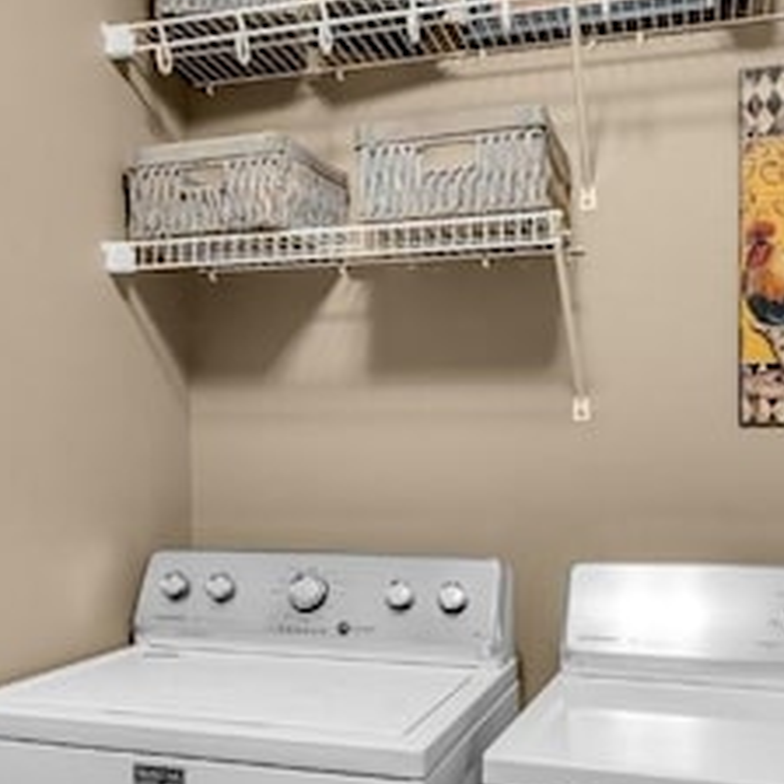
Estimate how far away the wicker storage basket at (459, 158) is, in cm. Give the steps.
Edge pixels: (349, 173), (570, 162)
Physical size ≈ 38.2 cm
Size in pixels = √((570 − 349)² + (173 − 162)²) = 221 px
Focal length ≈ 1110 px
Distance = focal length × physical size ÷ size in pixels = 1110 × 38.2 ÷ 221 = 191.9 cm
